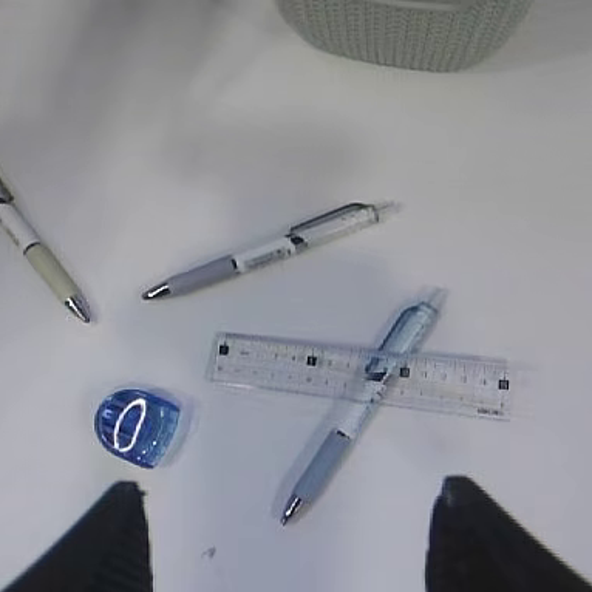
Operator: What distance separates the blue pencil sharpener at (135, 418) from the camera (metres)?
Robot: 0.392 metres.
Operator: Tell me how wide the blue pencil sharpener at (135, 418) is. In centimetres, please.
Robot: 4.2 centimetres, roughly.
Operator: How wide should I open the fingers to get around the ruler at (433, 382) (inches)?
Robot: I'd estimate 1.1 inches.
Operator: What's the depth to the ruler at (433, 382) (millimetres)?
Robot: The camera is 393 millimetres from the ruler at (433, 382).
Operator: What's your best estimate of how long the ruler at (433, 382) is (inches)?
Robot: About 6.3 inches.
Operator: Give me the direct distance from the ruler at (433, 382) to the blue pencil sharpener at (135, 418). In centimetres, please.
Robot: About 15.5 centimetres, straight-line.
